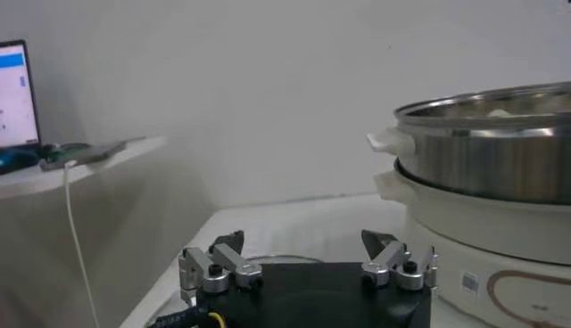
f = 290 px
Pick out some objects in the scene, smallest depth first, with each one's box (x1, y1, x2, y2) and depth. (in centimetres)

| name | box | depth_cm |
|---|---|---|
| stainless steel steamer pot | [368, 82, 571, 205] | 23.3 |
| white electric cooker | [368, 83, 571, 328] | 25.7 |
| laptop | [0, 40, 41, 151] | 63.4 |

